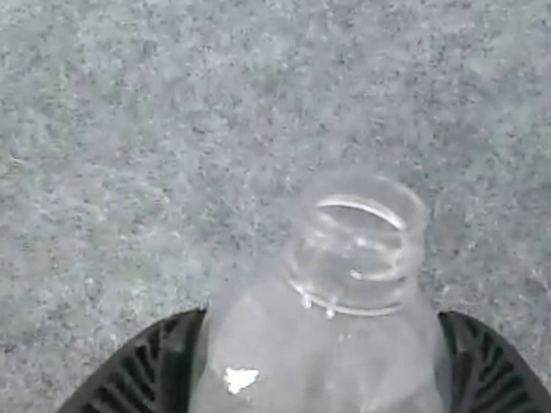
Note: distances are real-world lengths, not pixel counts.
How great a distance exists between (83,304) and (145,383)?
0.114m

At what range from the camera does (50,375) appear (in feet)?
0.711

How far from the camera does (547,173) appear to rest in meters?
0.213

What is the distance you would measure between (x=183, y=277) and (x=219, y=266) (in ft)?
0.038

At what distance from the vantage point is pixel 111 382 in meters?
0.111

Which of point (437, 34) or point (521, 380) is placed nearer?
point (521, 380)

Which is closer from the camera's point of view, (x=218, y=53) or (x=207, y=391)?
(x=207, y=391)

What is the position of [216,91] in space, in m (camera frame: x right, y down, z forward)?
(-0.019, -0.038, 0.238)

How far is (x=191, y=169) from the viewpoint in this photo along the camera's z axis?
23.0 cm

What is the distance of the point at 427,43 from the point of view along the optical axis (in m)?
0.232

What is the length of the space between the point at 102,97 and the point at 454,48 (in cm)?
11.7

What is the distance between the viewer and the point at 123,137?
0.237 metres

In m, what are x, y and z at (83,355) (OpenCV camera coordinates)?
(-0.056, 0.044, 0.217)

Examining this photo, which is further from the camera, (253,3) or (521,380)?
(253,3)

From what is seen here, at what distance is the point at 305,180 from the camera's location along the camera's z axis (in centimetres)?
22.3

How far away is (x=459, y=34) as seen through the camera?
232 mm

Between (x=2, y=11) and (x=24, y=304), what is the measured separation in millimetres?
105

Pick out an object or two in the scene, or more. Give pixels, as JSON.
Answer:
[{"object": "uncapped bottle", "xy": [327, 393]}]
